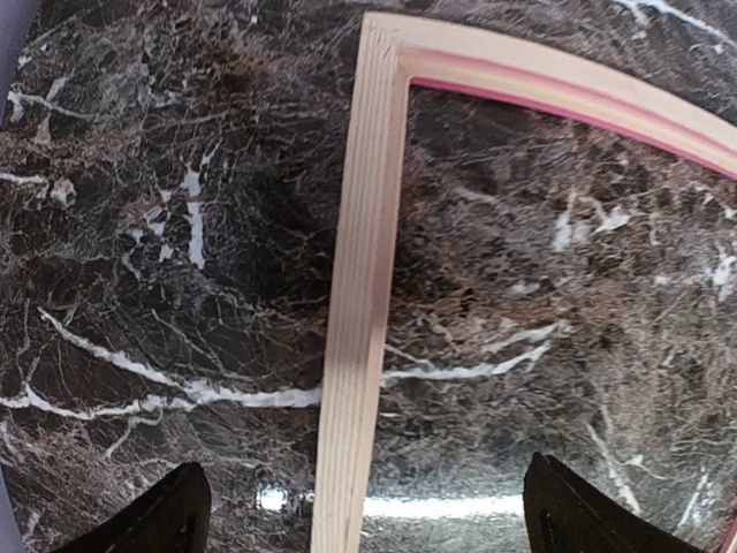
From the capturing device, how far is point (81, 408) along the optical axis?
5.73 inches

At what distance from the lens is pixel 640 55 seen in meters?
0.15

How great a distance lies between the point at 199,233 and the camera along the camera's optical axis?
144 mm

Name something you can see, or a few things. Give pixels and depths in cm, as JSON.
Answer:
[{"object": "pale rail", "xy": [362, 288], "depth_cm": 12.9}]

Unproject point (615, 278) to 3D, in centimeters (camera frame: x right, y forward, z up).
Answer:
(11.4, 15.0, 0.0)

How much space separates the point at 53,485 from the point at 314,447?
0.496ft

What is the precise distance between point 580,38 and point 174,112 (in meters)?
0.19

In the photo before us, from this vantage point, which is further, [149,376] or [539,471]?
[149,376]

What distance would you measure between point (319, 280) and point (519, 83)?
0.369ft

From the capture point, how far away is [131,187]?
14.3 cm

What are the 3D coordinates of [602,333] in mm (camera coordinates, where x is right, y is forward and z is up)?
(108, 151, -24)

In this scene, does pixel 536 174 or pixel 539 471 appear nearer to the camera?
pixel 539 471

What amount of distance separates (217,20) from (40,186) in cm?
11.2

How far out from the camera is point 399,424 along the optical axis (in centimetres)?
14.9

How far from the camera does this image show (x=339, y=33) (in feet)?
0.47

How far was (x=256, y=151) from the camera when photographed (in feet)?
0.47

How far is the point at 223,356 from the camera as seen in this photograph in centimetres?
14.6
